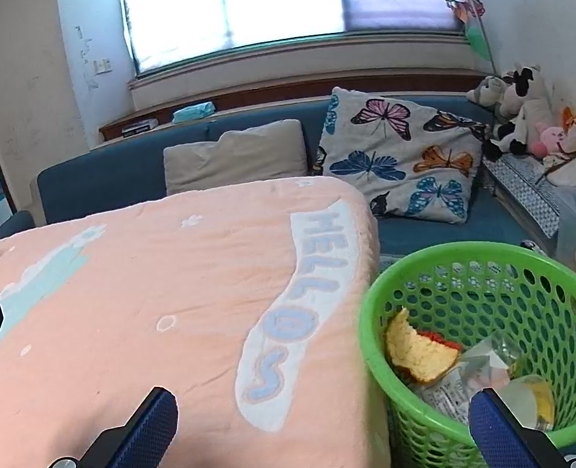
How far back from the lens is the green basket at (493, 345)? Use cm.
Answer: I'd estimate 37.0 centimetres.
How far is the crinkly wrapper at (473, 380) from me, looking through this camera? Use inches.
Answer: Looks like 12.2 inches.
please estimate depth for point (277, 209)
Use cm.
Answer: Around 60.2 centimetres.
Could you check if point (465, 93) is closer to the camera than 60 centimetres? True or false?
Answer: False
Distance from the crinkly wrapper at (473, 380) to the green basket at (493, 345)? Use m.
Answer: Just about 0.087 metres.
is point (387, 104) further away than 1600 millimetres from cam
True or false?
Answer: False
